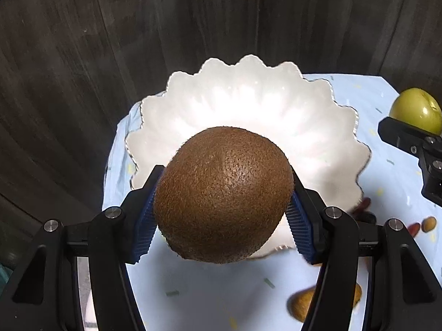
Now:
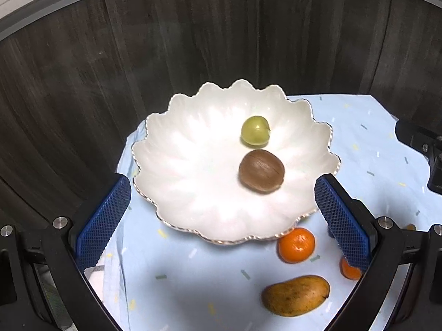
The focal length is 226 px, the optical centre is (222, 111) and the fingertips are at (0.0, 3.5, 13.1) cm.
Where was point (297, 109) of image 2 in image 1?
[315, 90]
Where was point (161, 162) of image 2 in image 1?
[160, 153]
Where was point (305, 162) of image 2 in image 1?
[328, 151]
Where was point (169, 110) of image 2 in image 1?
[168, 91]
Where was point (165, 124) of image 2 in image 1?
[164, 107]
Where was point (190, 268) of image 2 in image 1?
[204, 281]
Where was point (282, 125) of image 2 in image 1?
[298, 107]
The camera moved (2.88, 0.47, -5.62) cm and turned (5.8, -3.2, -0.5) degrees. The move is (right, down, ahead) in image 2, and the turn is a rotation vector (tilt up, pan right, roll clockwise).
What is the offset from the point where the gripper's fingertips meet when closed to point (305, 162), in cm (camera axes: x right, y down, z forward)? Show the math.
In image 1: (328, 151)
Lens distortion: too large to triangulate
Depth ≈ 31.7 cm
Right of the camera ≈ 12.6 cm
Down from the camera ≈ 7.8 cm
From the fingertips = (right, down, depth) − fingertips = (12.6, 7.8, 31.7) − (0.0, 3.5, 13.1) = (12.6, 4.3, 18.6) cm
Between the fingers? no
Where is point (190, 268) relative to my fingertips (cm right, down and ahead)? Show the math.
In image 1: (204, 281)
Lens distortion: too large to triangulate
Depth ≈ 22.6 cm
Right of the camera ≈ -3.9 cm
Down from the camera ≈ 19.2 cm
From the fingertips = (right, down, depth) − fingertips = (-3.9, 19.2, 22.6) − (0.0, 3.5, 13.1) = (-3.9, 15.7, 9.5) cm
Between the fingers? no
